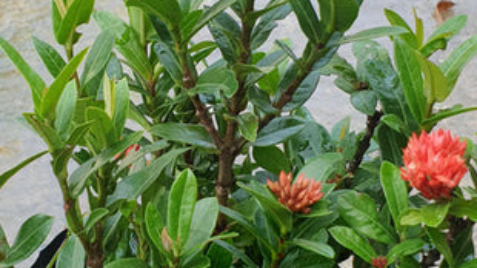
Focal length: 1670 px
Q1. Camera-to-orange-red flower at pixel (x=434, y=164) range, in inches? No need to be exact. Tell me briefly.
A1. 30 inches or so.

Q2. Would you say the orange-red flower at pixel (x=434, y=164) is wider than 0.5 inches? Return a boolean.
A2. true

